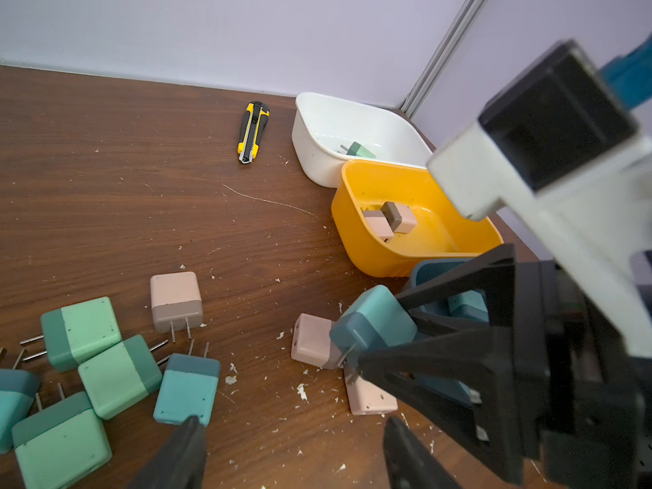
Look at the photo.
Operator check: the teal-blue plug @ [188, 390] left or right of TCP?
Left
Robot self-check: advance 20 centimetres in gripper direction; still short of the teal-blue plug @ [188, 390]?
No
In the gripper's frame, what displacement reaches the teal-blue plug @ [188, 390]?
7.7 centimetres to the left, 8.5 centimetres down, 8.5 centimetres forward
